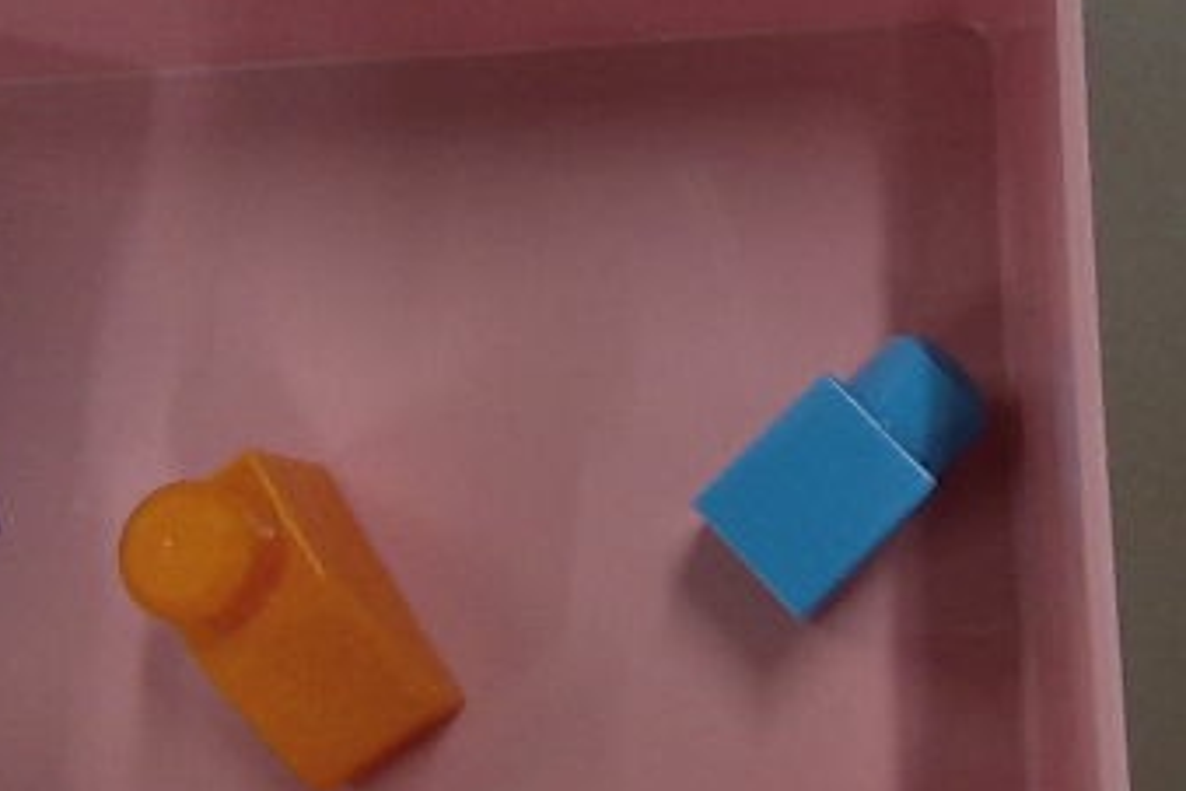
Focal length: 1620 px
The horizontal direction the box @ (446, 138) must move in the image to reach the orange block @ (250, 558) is left.
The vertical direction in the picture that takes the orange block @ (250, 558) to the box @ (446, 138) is up.
